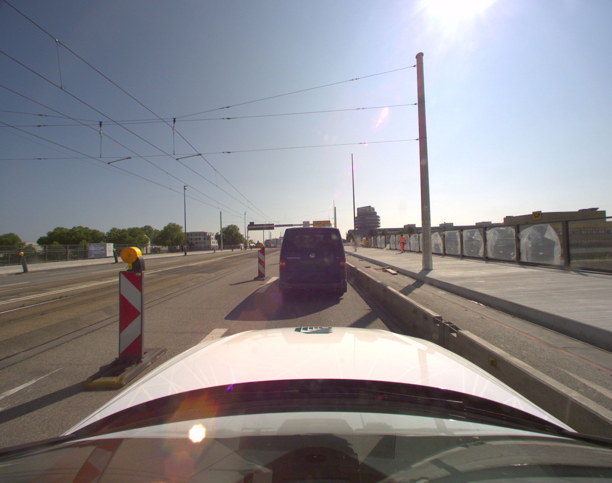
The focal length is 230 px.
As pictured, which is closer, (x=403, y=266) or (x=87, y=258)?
(x=403, y=266)

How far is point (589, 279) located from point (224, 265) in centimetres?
1463

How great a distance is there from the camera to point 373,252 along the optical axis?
23593 mm

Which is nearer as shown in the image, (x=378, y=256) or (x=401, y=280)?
(x=401, y=280)

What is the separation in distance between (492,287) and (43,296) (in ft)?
39.5

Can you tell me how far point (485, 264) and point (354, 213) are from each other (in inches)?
730

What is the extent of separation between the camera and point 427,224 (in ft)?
33.4

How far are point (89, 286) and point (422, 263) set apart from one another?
1267 cm

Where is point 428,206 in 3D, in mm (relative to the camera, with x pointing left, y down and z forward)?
(-5288, -1478, 10201)

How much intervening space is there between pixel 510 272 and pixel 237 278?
1046 cm

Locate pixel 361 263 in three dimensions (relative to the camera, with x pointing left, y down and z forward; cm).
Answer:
(-348, 155, 1547)

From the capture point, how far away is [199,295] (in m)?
6.67

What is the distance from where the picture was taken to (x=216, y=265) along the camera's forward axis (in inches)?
551

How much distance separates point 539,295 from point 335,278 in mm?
4679

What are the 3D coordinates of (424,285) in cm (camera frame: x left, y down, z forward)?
(-406, 158, 816)

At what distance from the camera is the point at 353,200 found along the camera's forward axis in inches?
1113

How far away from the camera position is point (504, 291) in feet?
19.0

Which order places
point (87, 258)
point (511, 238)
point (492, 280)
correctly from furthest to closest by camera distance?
point (87, 258), point (511, 238), point (492, 280)

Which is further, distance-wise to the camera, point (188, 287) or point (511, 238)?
point (511, 238)

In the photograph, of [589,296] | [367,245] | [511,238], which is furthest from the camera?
[367,245]

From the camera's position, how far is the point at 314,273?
586 centimetres

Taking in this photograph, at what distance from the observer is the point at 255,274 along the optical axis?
10.9 metres

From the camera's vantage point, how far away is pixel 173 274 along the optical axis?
1017 cm
